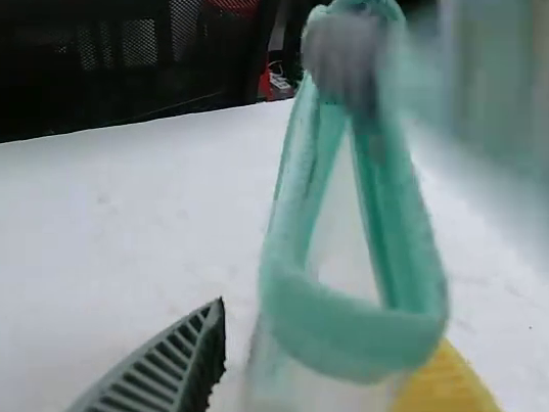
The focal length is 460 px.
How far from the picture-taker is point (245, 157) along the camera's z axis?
0.472 meters

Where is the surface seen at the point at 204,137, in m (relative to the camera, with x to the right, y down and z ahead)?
(-0.075, -0.074, 0.495)

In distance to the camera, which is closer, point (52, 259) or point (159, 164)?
point (52, 259)

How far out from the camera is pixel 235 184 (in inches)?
17.14

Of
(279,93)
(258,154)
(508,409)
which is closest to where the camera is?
(508,409)

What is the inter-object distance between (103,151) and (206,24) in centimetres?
23.1

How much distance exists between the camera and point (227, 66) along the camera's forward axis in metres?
0.660

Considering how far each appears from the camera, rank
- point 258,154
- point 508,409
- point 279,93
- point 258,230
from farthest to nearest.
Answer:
point 279,93, point 258,154, point 258,230, point 508,409

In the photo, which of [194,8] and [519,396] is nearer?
[519,396]

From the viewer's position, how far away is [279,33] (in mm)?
2125

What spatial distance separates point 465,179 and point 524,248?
102mm

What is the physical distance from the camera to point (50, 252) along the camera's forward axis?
0.347 meters

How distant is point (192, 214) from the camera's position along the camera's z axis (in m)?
0.397

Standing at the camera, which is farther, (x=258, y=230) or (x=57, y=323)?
(x=258, y=230)

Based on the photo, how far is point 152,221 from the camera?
0.385 meters

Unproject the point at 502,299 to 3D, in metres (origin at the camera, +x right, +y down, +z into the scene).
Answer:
(0.173, 0.071, 0.357)

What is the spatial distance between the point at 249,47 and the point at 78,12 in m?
0.232

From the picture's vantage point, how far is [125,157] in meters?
0.451

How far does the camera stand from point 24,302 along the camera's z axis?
1.015 feet

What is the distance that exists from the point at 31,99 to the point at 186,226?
1.084ft

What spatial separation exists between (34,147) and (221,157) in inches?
7.22

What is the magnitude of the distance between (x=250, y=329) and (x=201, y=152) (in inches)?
8.69

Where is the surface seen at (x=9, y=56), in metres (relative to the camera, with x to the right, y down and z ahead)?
(-0.300, -0.169, 0.518)
